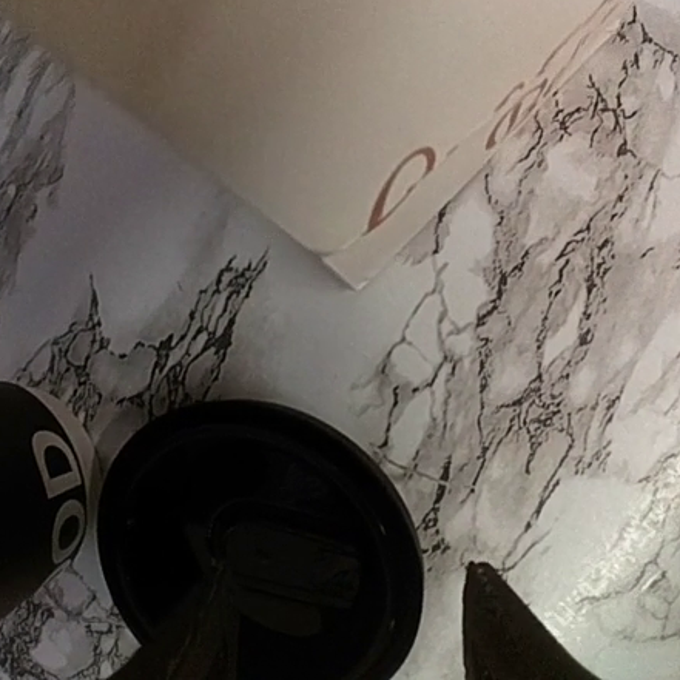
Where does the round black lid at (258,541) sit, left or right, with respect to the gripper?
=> Left.
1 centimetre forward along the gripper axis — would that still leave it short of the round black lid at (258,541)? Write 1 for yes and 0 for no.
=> 1
